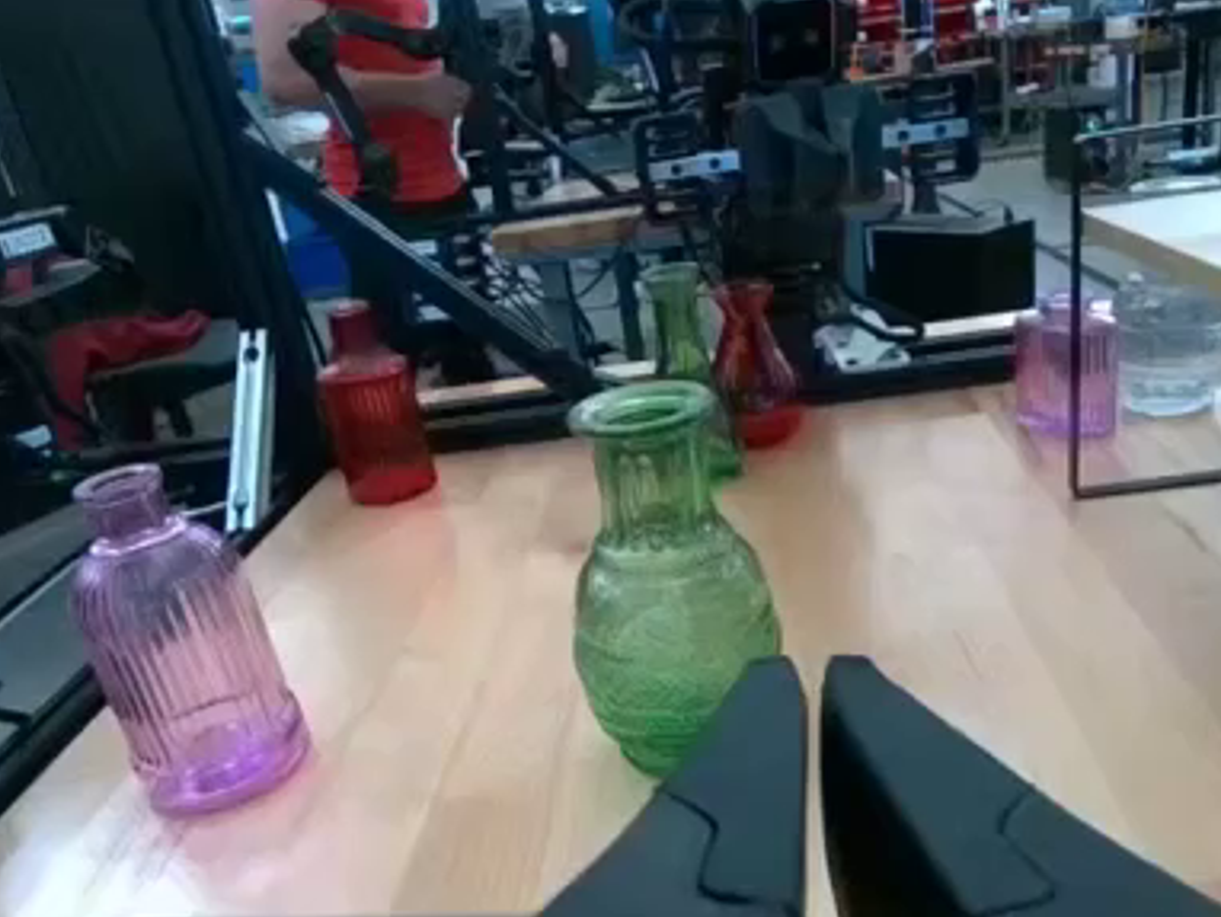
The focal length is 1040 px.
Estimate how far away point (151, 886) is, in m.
0.36
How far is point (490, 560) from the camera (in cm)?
57.1
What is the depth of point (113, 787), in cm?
41.7
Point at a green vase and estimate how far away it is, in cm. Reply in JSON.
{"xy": [679, 621], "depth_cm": 33.0}
